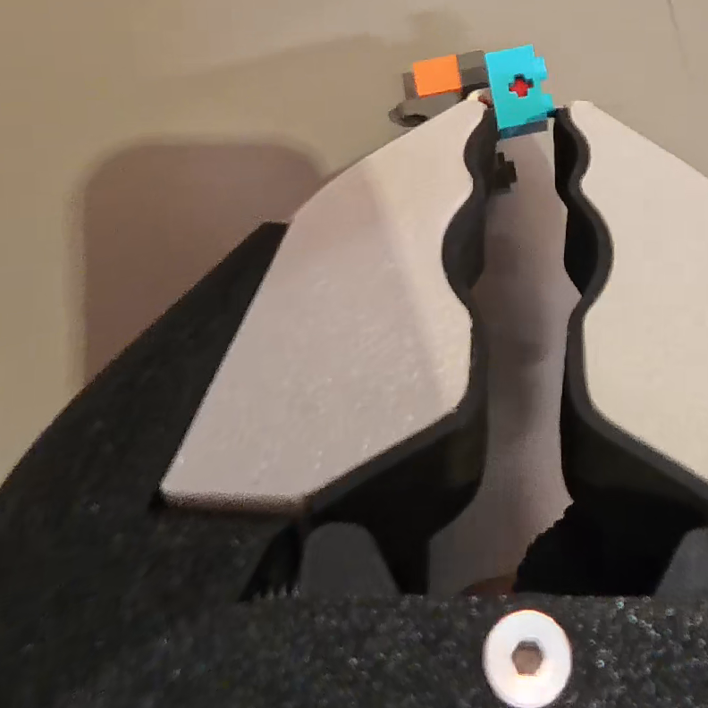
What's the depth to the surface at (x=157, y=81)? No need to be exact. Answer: 0.16m
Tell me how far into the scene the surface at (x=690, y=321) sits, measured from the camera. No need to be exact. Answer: 0.08m
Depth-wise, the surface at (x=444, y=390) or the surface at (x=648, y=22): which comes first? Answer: The surface at (x=444, y=390)
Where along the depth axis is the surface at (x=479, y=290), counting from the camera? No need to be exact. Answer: 0.16m
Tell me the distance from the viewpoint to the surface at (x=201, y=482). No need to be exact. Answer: 0.07m
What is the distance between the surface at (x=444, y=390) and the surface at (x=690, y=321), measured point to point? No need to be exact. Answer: 0.03m
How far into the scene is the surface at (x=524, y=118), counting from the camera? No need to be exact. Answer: 0.13m
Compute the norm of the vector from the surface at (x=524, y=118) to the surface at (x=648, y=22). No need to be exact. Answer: 0.07m
